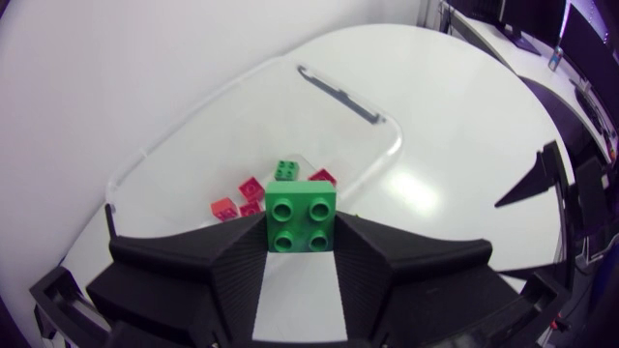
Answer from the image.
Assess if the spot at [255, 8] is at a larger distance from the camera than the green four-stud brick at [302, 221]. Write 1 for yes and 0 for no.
1
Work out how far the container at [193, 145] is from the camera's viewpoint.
Depth: 243 mm.
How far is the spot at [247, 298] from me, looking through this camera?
Depth: 64 mm.
